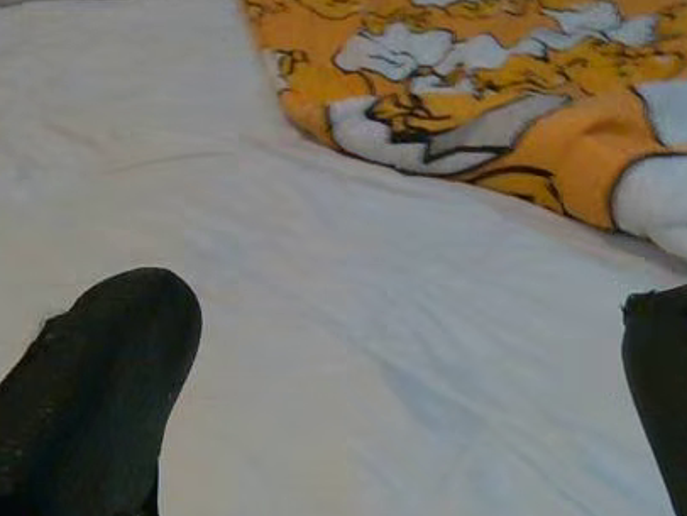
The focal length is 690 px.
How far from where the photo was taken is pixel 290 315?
41.7 centimetres

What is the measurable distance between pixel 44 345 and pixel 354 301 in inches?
13.89

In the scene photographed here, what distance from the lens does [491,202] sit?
1.685 feet

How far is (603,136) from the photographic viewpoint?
19.20 inches

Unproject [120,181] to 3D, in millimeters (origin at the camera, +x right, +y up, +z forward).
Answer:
(-177, 60, 551)

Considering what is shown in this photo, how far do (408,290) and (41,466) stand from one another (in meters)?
0.380

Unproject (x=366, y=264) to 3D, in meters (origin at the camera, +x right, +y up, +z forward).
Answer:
(0.015, -0.005, 0.457)

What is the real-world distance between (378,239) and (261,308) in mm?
104

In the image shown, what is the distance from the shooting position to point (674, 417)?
0.086m

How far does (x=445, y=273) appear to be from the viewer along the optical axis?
44.8 cm

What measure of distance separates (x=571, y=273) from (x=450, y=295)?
0.083m

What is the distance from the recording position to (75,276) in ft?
1.482

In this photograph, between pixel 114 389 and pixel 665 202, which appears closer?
pixel 114 389

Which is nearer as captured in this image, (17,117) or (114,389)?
(114,389)

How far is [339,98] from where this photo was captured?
0.630 metres

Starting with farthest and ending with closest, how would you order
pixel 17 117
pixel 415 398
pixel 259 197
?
pixel 17 117 > pixel 259 197 > pixel 415 398

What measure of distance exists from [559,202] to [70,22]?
0.673m

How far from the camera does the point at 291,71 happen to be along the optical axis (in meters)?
0.701

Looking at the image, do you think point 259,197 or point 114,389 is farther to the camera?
point 259,197

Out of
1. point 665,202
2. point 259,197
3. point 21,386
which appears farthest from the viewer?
point 259,197

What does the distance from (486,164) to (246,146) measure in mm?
208

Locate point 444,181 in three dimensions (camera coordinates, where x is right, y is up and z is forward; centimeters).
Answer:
(7.9, 5.9, 53.9)

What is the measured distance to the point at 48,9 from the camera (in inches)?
35.80
